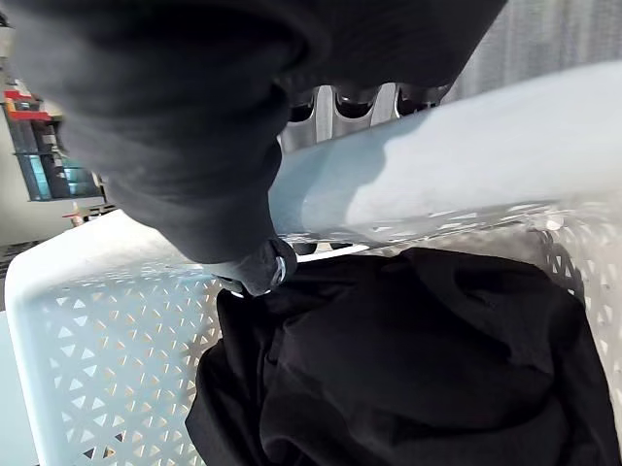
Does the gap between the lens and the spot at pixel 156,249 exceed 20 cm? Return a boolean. false
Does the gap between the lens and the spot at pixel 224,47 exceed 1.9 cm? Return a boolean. true
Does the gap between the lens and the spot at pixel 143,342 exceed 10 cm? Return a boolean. true
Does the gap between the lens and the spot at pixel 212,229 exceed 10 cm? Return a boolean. false
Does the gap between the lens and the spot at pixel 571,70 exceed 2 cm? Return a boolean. true
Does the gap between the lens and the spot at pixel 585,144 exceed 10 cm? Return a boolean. false
